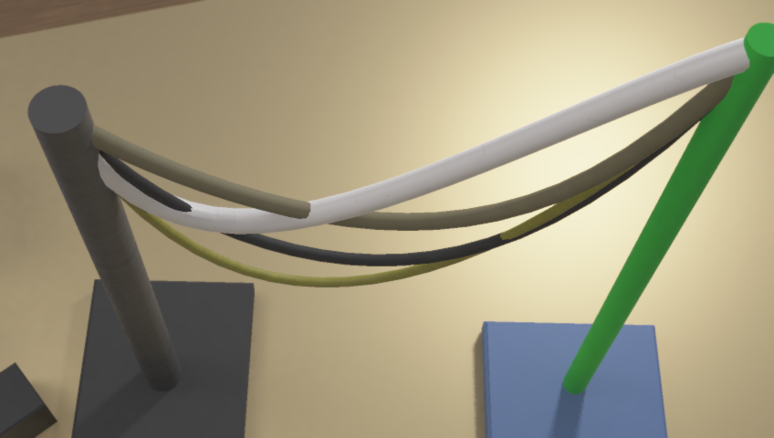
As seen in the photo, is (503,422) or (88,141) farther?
(503,422)

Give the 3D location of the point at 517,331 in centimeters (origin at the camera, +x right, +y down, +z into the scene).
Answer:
(7.6, 6.5, 63.9)

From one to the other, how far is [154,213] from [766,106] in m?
0.465

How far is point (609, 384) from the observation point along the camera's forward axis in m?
0.626

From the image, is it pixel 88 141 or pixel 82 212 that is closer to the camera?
pixel 88 141

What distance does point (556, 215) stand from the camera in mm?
444

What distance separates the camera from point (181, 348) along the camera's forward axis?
626mm

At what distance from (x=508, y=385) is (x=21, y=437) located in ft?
0.888

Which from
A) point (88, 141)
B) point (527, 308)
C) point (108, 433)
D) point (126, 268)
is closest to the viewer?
point (88, 141)

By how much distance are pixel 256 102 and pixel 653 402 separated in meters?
0.315

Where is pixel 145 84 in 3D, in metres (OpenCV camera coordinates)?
(-0.160, -0.089, 0.728)

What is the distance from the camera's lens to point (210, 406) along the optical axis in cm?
61.0

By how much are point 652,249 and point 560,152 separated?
0.852 ft

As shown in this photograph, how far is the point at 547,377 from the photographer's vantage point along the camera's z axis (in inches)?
24.66

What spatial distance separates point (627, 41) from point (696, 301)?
0.646ft

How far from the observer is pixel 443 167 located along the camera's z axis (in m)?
0.414

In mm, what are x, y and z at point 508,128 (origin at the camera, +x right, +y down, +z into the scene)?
(80, -60, 723)

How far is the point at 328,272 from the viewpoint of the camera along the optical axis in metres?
0.668

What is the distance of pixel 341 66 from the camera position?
74.1cm

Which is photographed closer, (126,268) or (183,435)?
(126,268)

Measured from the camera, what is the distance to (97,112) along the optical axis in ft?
2.348

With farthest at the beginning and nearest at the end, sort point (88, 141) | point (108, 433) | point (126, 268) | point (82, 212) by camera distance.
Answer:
point (108, 433), point (126, 268), point (82, 212), point (88, 141)

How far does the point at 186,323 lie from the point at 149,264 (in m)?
0.055
